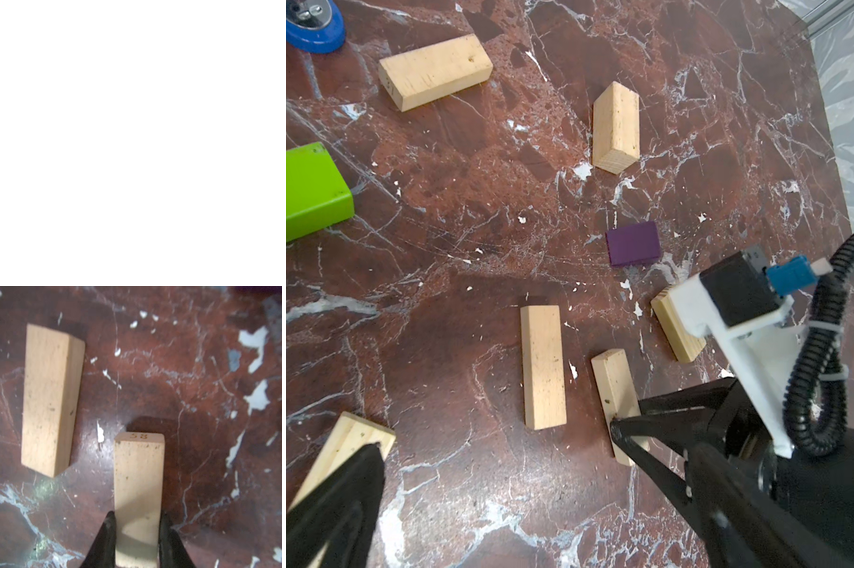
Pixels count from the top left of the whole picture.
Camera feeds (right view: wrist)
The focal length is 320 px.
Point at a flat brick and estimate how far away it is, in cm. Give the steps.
Location: (542, 366)
Edges: (522, 368), (563, 365)
Apparent size = √((563 - 522)² + (368 - 365)²) = 41 px
Real size ≈ 2.8 cm
Depth = focal length · real size / apparent size = 320 · 2.8 / 41 = 21.9 cm
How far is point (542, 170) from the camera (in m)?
0.257
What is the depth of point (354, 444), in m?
0.159
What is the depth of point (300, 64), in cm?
18.8
